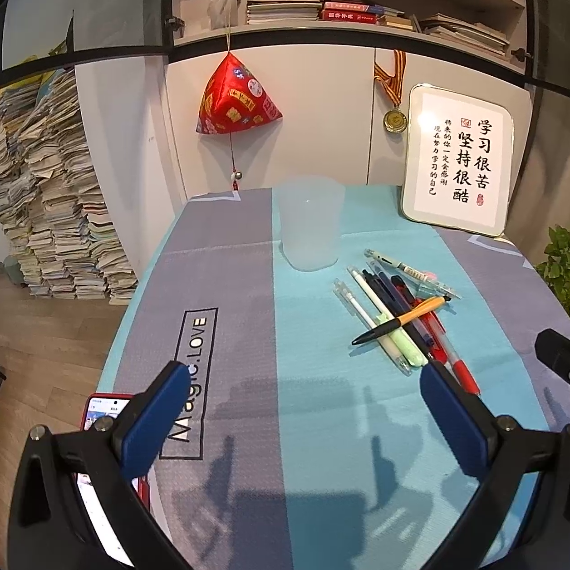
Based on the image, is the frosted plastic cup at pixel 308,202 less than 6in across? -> Yes.
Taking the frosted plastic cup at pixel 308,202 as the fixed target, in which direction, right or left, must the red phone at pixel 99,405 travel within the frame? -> Right.
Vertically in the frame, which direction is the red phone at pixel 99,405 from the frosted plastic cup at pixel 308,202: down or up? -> Down.
